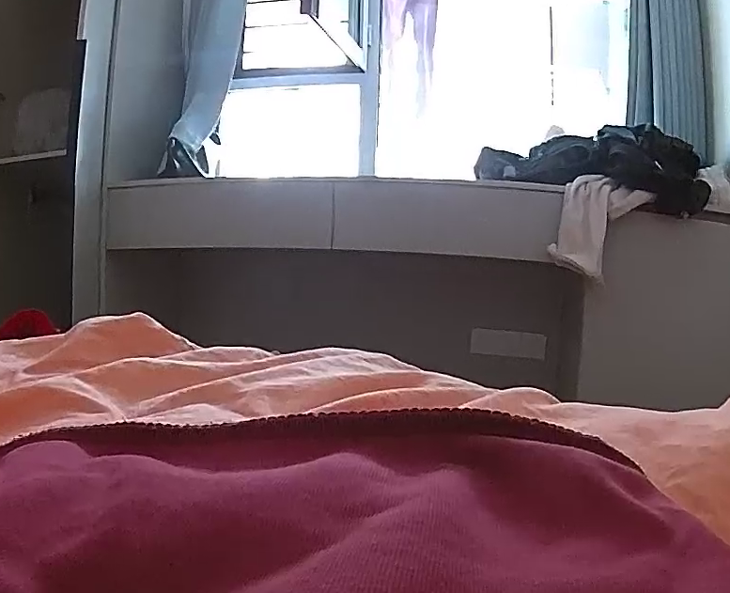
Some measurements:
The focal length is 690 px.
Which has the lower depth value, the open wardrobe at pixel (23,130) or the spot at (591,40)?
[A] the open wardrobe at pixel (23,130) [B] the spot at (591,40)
A

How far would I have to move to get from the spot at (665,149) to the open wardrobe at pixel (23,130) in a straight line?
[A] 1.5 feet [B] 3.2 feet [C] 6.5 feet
C

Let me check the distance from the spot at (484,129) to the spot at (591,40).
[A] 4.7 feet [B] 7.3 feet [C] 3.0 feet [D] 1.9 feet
D

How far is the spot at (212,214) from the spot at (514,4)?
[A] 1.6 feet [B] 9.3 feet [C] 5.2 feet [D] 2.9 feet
C

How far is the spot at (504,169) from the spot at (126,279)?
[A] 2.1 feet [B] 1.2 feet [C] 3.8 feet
C

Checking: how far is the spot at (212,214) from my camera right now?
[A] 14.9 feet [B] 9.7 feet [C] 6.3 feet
C

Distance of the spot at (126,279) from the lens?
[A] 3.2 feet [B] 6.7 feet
B

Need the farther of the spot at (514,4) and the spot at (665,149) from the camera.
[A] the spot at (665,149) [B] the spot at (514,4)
B

